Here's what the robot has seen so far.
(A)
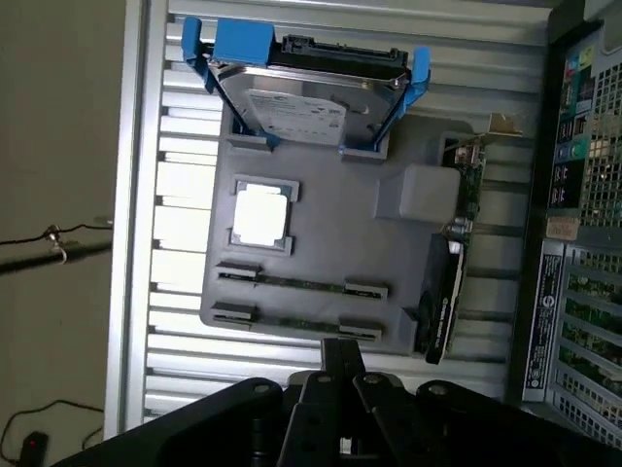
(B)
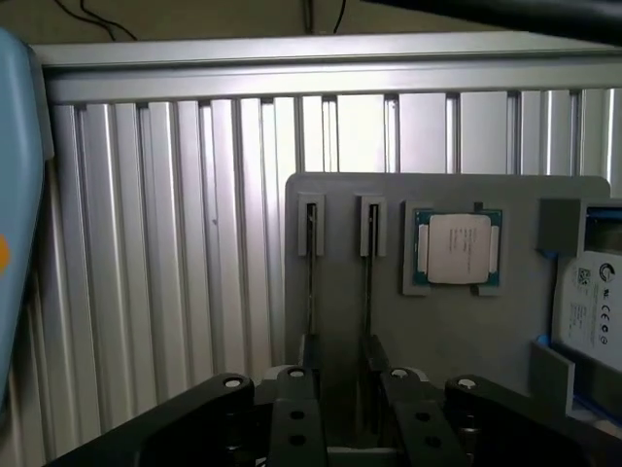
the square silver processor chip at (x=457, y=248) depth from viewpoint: 23.1 centimetres
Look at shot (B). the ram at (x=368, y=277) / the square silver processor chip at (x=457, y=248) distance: 5.6 centimetres
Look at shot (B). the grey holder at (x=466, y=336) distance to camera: 24.9 centimetres
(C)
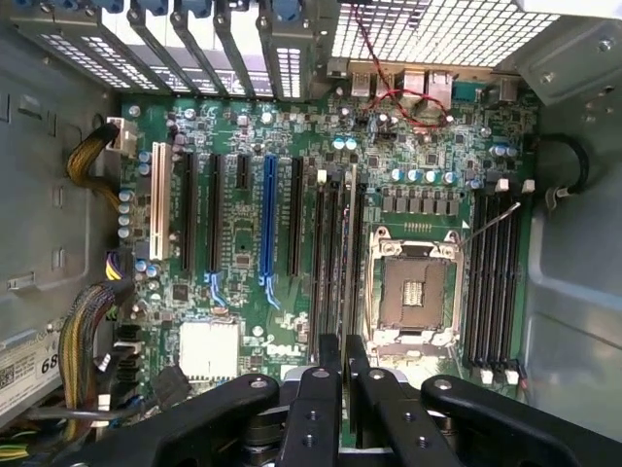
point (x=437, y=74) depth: 26.4 centimetres
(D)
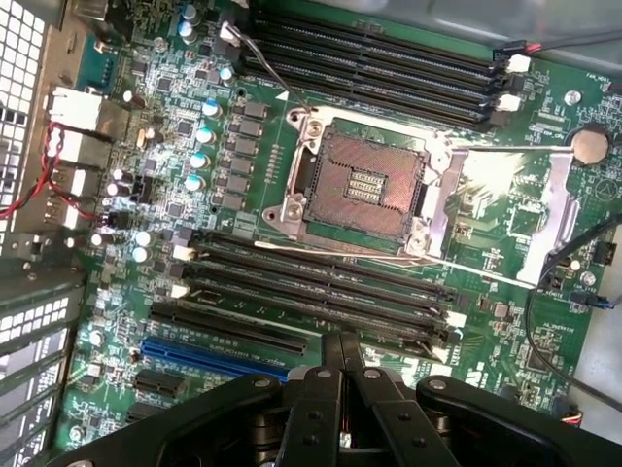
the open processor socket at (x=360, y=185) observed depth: 21.2 centimetres
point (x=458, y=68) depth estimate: 20.6 centimetres
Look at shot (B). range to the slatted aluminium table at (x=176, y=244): 25.4 centimetres
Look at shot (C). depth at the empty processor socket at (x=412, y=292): 30.2 centimetres
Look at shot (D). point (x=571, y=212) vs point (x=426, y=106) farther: point (x=426, y=106)
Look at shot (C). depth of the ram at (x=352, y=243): 29.7 centimetres
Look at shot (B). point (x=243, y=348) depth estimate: 25.9 centimetres
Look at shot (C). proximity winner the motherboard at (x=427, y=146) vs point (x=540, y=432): point (x=540, y=432)
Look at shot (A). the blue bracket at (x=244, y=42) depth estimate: 17.7 centimetres
